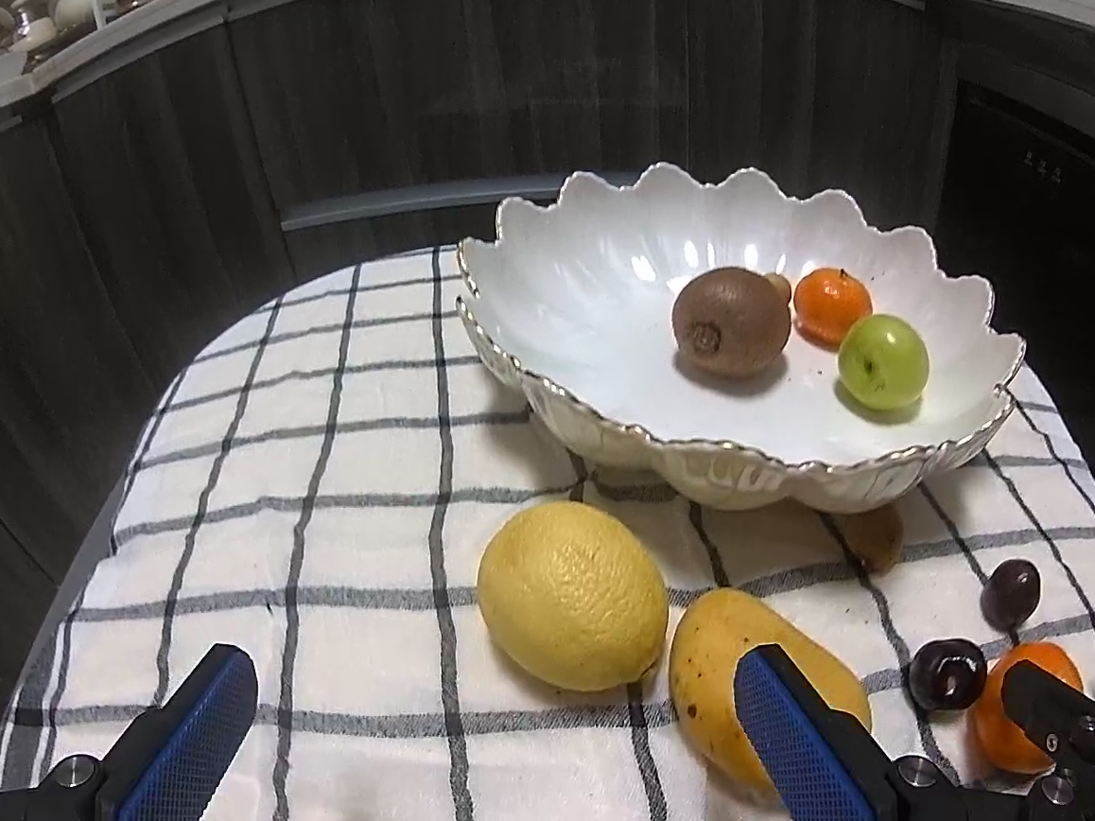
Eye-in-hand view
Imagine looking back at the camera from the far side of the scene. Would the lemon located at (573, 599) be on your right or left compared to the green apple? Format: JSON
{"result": "right"}
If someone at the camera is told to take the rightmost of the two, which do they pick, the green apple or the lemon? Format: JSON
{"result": "the green apple"}
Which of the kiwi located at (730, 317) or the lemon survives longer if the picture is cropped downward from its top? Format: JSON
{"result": "the lemon"}
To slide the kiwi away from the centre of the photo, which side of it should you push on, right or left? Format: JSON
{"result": "left"}
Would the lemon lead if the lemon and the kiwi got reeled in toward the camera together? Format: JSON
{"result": "yes"}
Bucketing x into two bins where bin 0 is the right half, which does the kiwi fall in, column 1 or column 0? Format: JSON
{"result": "column 0"}
